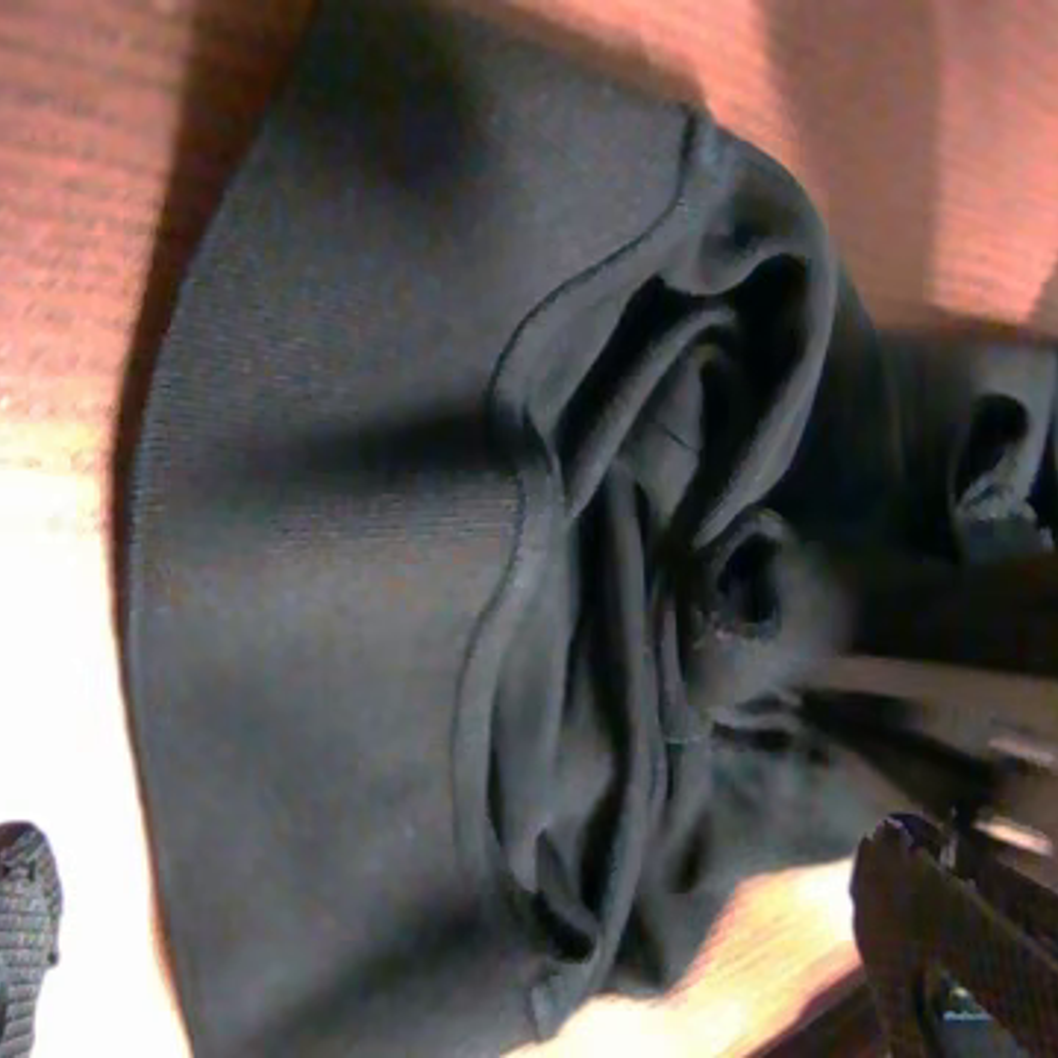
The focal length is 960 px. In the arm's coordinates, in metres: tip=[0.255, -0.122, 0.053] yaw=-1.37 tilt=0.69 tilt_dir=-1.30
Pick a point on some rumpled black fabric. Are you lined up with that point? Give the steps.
Rumpled black fabric: at (365, 589)
Spot straight below the gripper: (177, 623)
Error right in the picture ≈ 0.029 m
Error up in the picture ≈ -0.002 m
Picture right, in the arm's axes = (cos(yaw), sin(yaw)) = (cos(-1.37), sin(-1.37)) = (0.199, -0.980)
Picture up, in the arm's axes = (-sin(yaw), cos(yaw)) = (0.980, 0.199)
Move = error right * picture right + error up * picture up = 0.029 * (0.199, -0.980) + (-0.002) * (0.980, 0.199) = (0.004, -0.029) m
Target = tip + move = (0.255, -0.122) + (0.004, -0.029) = (0.259, -0.151) m
Length of the move = sqrt(0.004^2 + (-0.029)^2) = 0.029 m
Lined up (within 0.02 m)? 0.029 >= 0.02, so no
